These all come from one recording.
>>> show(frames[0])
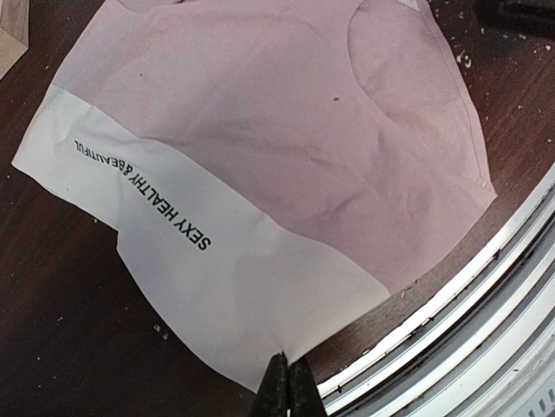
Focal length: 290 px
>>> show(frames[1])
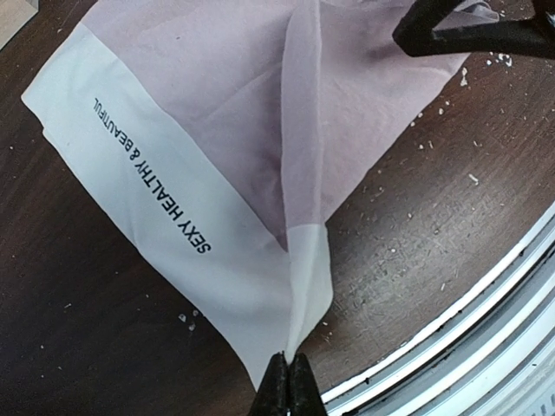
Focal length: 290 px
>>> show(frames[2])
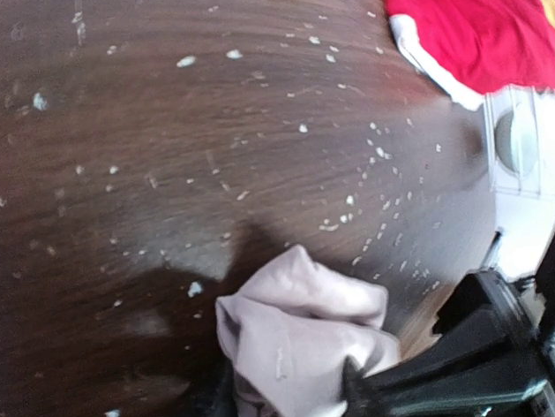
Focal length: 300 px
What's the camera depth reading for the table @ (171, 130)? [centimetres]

8.1 cm

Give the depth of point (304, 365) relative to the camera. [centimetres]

7.4 cm

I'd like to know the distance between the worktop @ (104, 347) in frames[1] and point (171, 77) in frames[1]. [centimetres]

17.7 cm

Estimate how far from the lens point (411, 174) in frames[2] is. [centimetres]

18.3 cm

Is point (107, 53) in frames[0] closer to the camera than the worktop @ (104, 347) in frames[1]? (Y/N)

N

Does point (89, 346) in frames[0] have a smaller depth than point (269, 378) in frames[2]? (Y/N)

N

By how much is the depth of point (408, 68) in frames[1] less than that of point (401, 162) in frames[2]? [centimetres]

2.6 cm

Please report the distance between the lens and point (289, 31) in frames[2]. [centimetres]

10.9 cm

